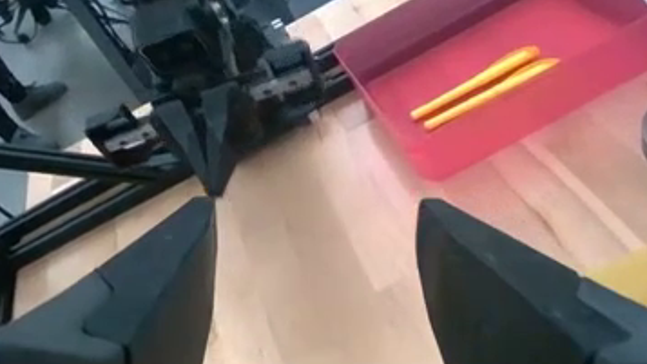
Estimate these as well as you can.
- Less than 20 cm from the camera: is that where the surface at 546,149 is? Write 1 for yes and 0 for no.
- 0
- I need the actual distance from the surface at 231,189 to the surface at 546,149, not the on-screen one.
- 32.0 cm.
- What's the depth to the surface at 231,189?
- 64.5 cm.
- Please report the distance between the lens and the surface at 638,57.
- 52.5 cm.
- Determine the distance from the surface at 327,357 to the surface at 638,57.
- 36.9 cm.
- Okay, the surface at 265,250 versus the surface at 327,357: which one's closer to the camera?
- The surface at 327,357.
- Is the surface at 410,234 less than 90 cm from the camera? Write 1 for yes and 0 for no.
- 1
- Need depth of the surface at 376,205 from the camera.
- 56.0 cm.
